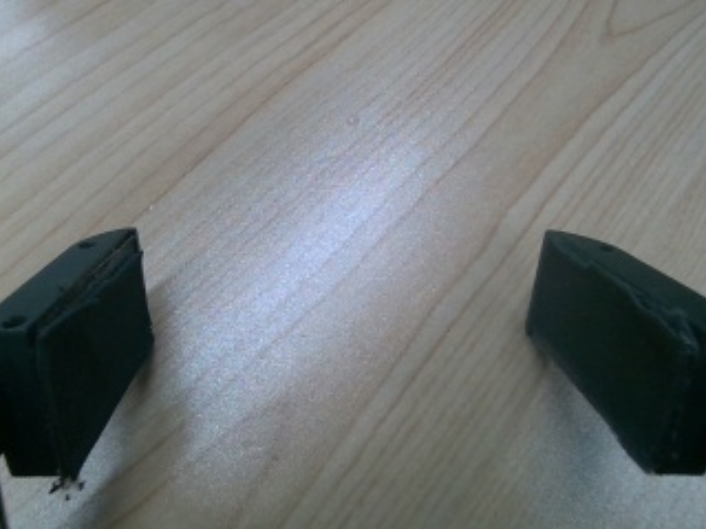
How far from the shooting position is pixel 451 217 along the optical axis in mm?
117

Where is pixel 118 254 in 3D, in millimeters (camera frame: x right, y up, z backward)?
(-41, 2, -79)

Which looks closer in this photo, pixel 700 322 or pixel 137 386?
pixel 700 322

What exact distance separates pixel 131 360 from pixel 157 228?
3.7 cm

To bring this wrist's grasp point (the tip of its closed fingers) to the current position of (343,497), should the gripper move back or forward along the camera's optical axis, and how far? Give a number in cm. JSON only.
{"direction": "back", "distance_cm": 2.4}

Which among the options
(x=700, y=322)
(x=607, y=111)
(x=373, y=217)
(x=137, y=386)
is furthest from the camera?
(x=607, y=111)

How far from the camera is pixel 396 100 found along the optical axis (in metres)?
0.13

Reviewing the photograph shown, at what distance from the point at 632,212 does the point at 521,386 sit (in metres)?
0.05

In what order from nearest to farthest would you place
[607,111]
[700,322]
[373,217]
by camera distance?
[700,322]
[373,217]
[607,111]

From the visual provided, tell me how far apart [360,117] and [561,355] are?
0.07 metres

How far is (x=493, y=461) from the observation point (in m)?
0.10

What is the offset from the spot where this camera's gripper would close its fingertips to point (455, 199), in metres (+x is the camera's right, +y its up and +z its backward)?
(0.025, 0.022, -0.006)

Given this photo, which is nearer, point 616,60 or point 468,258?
point 468,258

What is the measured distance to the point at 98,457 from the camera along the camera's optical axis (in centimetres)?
8.6

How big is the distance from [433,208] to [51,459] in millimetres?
91

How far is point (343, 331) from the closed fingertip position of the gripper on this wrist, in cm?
1.4

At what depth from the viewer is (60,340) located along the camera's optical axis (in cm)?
6.2

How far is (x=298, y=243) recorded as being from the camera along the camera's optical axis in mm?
109

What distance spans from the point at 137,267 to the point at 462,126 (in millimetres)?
89

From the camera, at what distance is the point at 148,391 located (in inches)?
3.64

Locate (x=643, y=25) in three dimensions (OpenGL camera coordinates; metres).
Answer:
(0.086, 0.071, -0.150)

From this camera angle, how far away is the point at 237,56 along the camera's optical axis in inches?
5.17

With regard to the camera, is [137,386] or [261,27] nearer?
[137,386]

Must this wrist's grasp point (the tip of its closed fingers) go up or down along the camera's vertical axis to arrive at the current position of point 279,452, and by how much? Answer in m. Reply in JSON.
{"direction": "down", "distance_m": 0.030}

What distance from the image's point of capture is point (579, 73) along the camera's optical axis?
0.14 metres

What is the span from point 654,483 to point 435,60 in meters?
0.11

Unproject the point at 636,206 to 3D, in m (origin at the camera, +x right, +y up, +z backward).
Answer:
(0.069, 0.014, -0.123)
